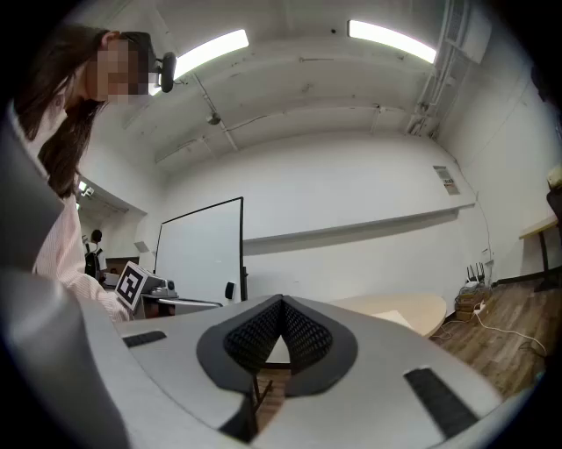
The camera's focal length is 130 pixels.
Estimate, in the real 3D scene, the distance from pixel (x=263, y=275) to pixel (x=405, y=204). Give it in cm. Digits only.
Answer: 184
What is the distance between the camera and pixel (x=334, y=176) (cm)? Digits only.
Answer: 151
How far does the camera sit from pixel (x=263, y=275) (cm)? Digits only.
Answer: 141
